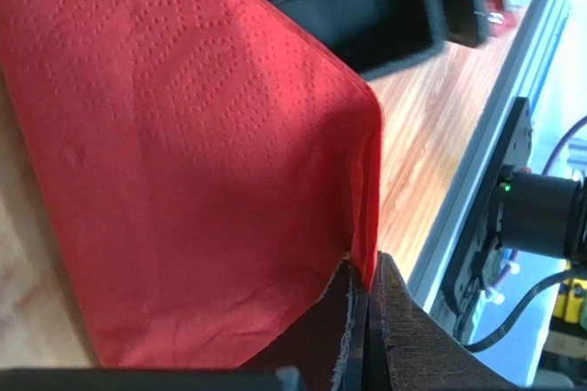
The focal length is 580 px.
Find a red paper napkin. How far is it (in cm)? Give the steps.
Pixel: (199, 120)
Opposite edges: (25, 139), (313, 39)
Size in pixels = √((313 - 25)² + (139 - 39)²) = 305 px
Physical size ≈ 6.2 cm
Distance = focal length · physical size / size in pixels = 580 · 6.2 / 305 = 11.8 cm
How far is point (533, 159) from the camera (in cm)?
59.7
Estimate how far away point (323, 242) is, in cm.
13.3
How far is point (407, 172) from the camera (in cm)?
31.2
